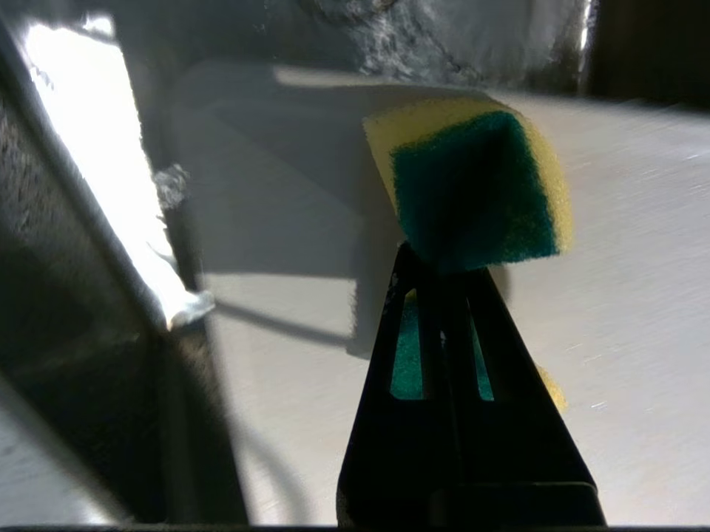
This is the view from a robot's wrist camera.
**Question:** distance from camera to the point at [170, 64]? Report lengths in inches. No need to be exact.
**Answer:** roughly 14 in

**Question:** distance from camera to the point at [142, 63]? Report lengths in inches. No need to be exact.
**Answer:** roughly 14 in

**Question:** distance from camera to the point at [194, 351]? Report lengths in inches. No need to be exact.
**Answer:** roughly 16 in

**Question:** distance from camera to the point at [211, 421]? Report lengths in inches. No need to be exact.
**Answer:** roughly 14 in

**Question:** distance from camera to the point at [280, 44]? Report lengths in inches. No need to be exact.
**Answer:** roughly 15 in

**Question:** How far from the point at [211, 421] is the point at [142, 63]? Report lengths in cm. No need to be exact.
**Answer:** roughly 26 cm

